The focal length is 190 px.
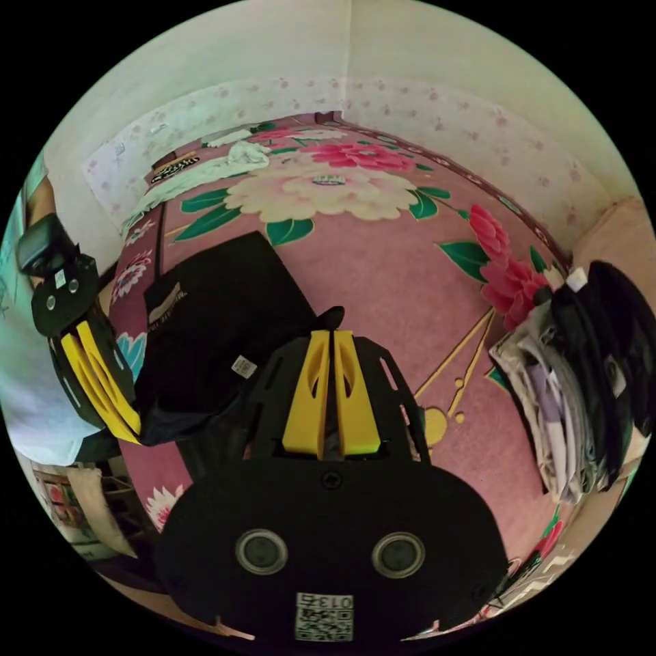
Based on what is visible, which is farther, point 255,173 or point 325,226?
point 255,173

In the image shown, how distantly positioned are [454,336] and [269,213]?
1.994 ft

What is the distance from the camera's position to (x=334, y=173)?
2.245 ft

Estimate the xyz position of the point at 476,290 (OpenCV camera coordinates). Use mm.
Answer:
(402, -115, 422)

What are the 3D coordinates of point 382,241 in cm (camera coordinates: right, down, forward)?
(14.3, -24.7, 47.0)

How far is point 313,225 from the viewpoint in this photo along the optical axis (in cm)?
48.5

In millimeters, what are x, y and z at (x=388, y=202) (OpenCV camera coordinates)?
(213, -469, 576)

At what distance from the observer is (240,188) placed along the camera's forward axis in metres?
0.61

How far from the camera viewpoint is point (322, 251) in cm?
43.6

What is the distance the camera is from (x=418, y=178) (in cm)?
75.6

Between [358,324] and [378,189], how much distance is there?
631 millimetres

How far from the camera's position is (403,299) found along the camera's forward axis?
1.276ft

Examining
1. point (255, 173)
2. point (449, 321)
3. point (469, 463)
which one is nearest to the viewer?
point (469, 463)

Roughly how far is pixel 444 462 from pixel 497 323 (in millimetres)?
369

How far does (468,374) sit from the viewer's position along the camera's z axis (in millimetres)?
320

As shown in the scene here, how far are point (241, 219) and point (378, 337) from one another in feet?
1.75

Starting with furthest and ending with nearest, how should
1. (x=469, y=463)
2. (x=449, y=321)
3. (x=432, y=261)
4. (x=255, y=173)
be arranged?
(x=255, y=173) → (x=432, y=261) → (x=449, y=321) → (x=469, y=463)

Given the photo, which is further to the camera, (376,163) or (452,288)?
(376,163)

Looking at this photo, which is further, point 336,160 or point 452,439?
point 336,160

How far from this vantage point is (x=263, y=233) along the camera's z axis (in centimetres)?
46.4

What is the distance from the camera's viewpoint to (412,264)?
439 millimetres

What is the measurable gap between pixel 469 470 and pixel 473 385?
16.6 centimetres

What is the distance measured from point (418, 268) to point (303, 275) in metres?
0.29
